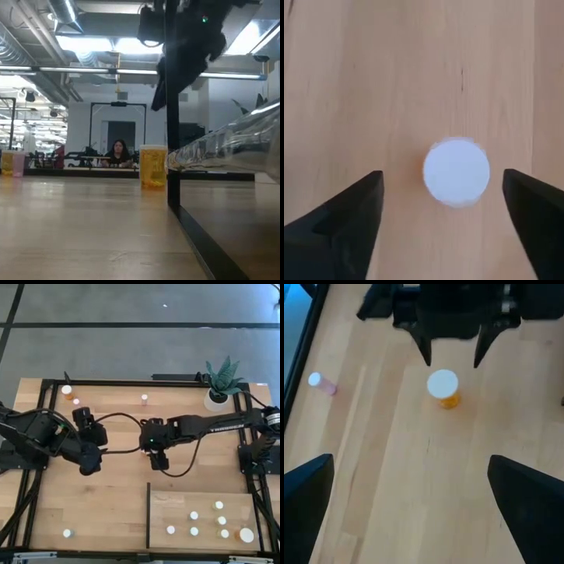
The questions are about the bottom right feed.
Query: How far does the TCP still need to travel forward to reach the level of the orange medicine bottle seen at (443, 388), in meters?
Result: 0.271
Query: how much left or right till im lined up with the orange medicine bottle seen at (443, 388)
In meters, please.
Result: 0.071 to the right
